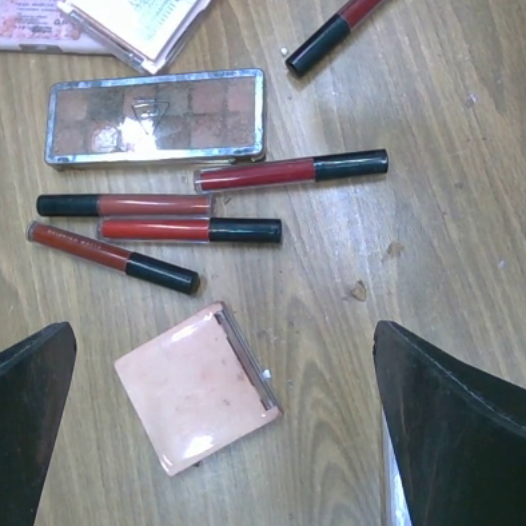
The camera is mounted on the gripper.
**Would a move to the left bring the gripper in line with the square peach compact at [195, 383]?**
yep

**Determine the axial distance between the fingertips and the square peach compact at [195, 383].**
1.8 in

